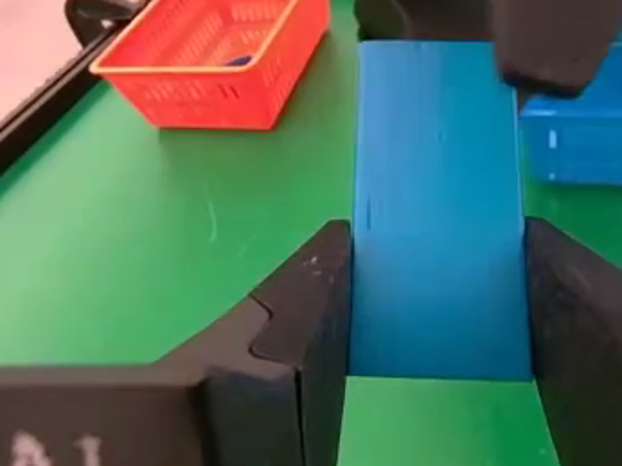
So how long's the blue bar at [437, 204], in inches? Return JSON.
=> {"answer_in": 2.4}
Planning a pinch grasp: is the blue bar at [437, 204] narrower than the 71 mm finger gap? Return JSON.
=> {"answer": true}
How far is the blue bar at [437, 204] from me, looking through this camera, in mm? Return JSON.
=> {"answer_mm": 101}
